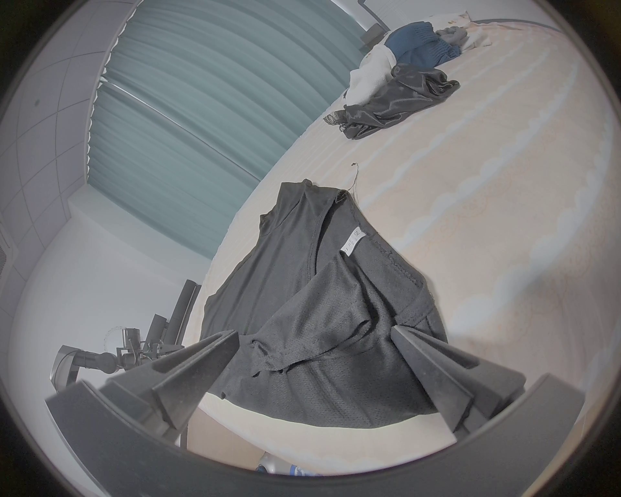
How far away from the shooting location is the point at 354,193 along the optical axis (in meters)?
0.212

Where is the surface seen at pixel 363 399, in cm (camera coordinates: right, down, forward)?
(3.5, 9.8, 8.4)

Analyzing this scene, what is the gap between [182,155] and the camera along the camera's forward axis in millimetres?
1323

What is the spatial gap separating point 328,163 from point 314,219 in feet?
0.576

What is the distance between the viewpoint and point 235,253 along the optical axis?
607mm

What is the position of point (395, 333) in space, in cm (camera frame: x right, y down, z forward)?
(5.1, 5.1, 8.8)

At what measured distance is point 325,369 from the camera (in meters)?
0.116

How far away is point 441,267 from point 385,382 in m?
0.082

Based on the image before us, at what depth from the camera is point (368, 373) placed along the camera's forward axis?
0.303ft

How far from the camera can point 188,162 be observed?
1394mm

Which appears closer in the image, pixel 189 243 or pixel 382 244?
pixel 382 244

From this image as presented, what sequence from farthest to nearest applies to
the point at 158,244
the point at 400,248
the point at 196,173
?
1. the point at 158,244
2. the point at 196,173
3. the point at 400,248

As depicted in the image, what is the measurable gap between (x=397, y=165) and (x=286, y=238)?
20.1cm

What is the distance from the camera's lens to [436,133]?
14.3 centimetres

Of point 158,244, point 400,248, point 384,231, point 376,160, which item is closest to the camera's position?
point 400,248

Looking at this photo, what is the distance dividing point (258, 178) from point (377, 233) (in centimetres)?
173.4

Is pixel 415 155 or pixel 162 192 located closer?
pixel 415 155

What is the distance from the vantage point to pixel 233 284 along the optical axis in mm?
411

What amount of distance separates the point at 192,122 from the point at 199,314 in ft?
5.343

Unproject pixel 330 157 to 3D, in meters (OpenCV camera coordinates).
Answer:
(0.047, -0.208, 0.355)

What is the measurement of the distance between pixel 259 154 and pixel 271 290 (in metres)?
1.587

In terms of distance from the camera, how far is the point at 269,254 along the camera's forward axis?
31.5 cm

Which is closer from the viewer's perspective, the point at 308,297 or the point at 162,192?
the point at 308,297
